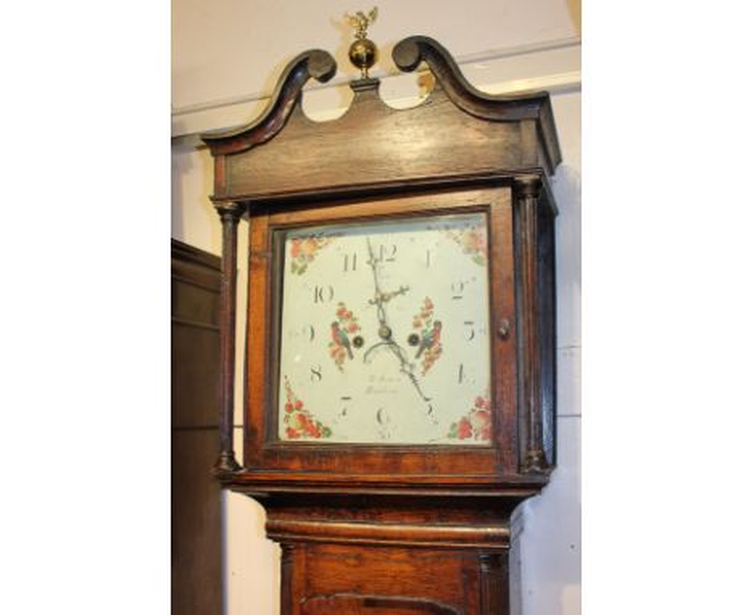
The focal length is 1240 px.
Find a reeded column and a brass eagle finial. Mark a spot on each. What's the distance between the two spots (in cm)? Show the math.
Reeded column: pixel (530, 317), depth ≈ 174.4 cm
Brass eagle finial: pixel (361, 42), depth ≈ 186.0 cm
Gap across the image ≈ 47.6 cm
Depth gap = 186.0 - 174.4 = 11.6 cm
Total distance = √(gap across the image² + depth gap²) = √(47.6² + 11.6²) = 49.0 cm
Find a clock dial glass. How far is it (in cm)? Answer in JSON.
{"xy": [385, 332], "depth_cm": 182.7}
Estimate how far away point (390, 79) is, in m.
2.24
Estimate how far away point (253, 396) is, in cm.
187.2
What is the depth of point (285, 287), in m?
1.89
